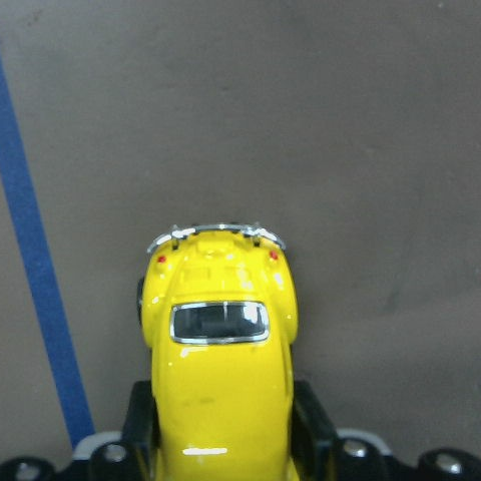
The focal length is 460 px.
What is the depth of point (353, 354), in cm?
15.6
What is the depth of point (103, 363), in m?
0.16
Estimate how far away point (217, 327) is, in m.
0.13
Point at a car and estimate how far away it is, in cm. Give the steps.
Pixel: (218, 310)
Opposite edges: (151, 352), (290, 352)
Span in pixels = 290 − 151 = 139 px
Real span ≈ 4.0 cm
Depth = focal length × real span / span in pixels = 460 × 4.0 / 139 = 13.2 cm
